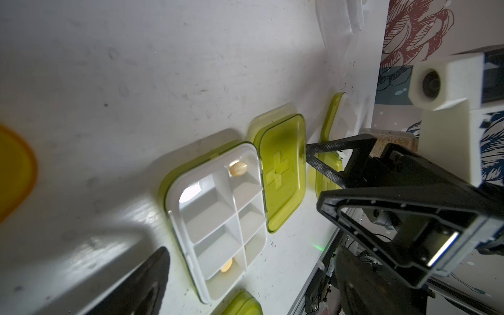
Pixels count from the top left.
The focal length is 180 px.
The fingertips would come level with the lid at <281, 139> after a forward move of 90 mm.
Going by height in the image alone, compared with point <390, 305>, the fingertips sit higher.
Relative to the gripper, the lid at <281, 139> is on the right.
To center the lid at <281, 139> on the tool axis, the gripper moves 28 mm right and 25 mm up.
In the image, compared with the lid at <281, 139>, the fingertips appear lower.
